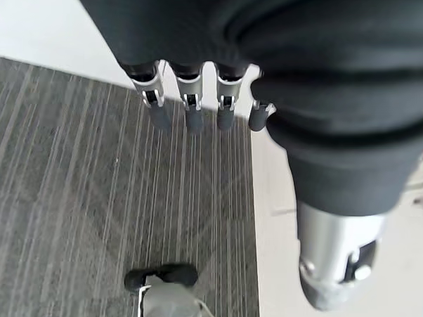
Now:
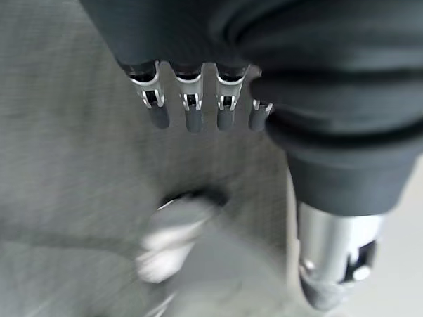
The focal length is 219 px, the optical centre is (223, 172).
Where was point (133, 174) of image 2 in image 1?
[83, 243]
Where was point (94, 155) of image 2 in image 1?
[36, 227]
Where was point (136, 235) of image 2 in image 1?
[87, 312]
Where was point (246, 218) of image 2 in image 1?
[211, 272]
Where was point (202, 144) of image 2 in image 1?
[159, 199]
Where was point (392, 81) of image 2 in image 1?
on the gripper
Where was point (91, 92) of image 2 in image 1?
[34, 158]
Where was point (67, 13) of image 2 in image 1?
[7, 78]
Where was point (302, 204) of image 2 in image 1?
on the gripper
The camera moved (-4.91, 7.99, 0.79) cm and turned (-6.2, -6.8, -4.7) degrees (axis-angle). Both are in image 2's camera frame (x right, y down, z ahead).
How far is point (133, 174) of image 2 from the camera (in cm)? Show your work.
Match in image 1: (83, 243)
Lens distortion: small
Corrected for the turn = (83, 243) rotated by (6.2, 6.8, 4.7) degrees = (116, 204)
Disparity in y = 204 - 174 = 30 px
Pixels from centre = 204 - 172 = 32 px
Depth = (focal length * move down - pixels from centre * move ahead) / disparity = (219 * 7.99 - 32 * 0.79) / 30 = (1749.81 - 25.28) / 30 = 1724.53 / 30 = 57.5 cm
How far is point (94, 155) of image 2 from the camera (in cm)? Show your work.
Match in image 1: (36, 227)
Lens distortion: small
Corrected for the turn = (36, 227) rotated by (6.2, 6.8, 4.7) degrees = (77, 186)
Disparity in y = 186 - 155 = 31 px
Pixels from centre = 186 - 172 = 14 px
Depth = (focal length * move down - pixels from centre * move ahead) / disparity = (219 * 7.99 - 14 * 0.79) / 31 = (1749.81 - 11.06) / 31 = 1738.75 / 31 = 56.1 cm
